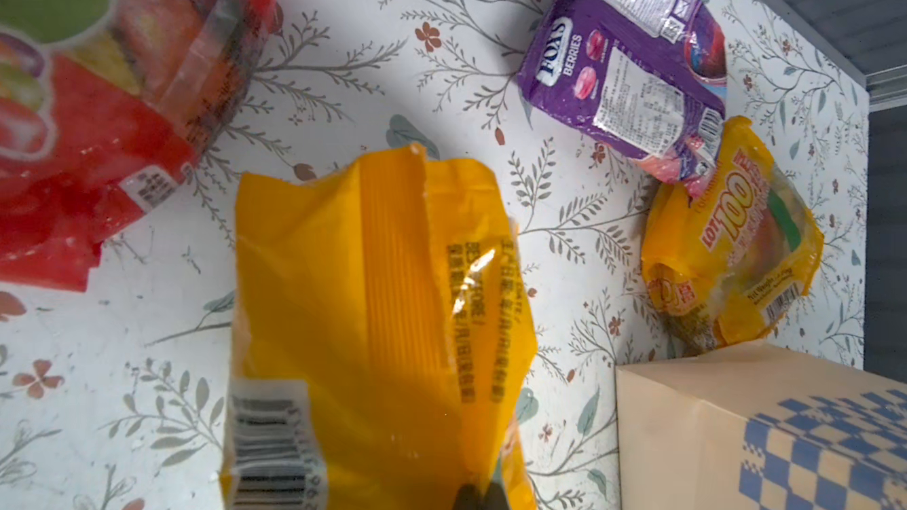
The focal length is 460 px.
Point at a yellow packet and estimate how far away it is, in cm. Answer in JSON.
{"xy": [729, 248], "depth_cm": 31.1}
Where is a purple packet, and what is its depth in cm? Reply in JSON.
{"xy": [624, 64], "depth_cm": 28.1}
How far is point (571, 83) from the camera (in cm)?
26.2
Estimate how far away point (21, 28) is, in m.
0.113
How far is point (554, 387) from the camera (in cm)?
29.1
